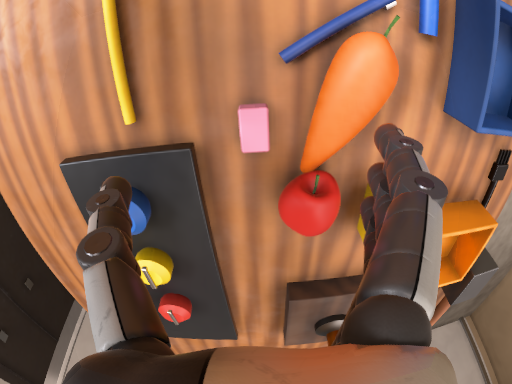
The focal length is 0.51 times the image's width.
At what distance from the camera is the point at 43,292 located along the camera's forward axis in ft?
3.15

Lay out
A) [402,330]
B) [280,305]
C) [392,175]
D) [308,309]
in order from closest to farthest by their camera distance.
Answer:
[402,330], [392,175], [308,309], [280,305]

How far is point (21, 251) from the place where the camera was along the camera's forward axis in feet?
2.81

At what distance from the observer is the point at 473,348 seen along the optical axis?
2135 millimetres

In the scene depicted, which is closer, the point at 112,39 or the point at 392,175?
the point at 392,175

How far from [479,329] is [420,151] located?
4359 millimetres

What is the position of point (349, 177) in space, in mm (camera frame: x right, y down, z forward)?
(87, -13, 230)

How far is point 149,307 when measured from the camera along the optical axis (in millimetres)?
70

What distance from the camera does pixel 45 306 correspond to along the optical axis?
0.95 meters

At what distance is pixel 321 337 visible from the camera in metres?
0.37

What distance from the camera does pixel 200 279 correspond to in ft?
0.96

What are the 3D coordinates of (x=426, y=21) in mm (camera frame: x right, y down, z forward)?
(128, -128, 134)

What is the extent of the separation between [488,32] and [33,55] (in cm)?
37.0

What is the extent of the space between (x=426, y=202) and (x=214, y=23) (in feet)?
0.56

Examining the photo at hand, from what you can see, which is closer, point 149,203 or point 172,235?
point 149,203

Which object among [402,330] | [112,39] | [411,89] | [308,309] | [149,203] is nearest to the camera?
[402,330]

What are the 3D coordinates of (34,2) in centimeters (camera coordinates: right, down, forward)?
(-18.9, -16.2, 11.9)

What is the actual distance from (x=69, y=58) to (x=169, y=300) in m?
0.29

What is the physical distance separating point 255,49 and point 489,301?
163.22 inches

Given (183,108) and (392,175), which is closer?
(392,175)

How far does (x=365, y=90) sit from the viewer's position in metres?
0.14

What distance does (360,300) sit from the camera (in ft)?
0.16

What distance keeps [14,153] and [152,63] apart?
0.673 feet
